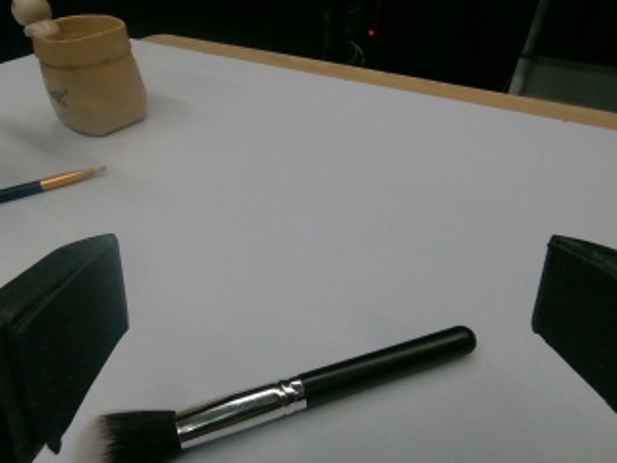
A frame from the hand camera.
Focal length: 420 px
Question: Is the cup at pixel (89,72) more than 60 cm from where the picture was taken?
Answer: no

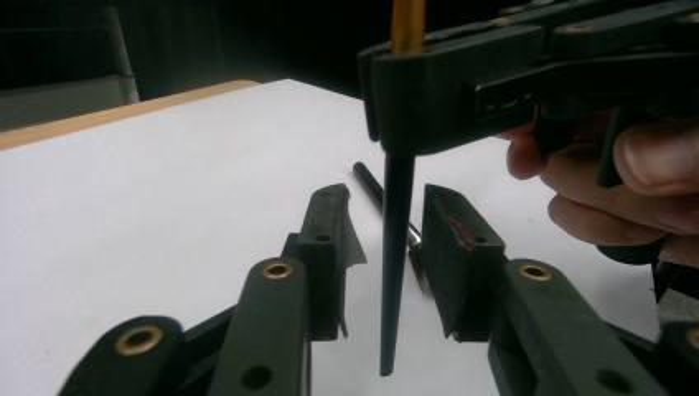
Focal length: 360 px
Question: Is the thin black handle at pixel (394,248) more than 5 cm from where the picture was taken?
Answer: yes

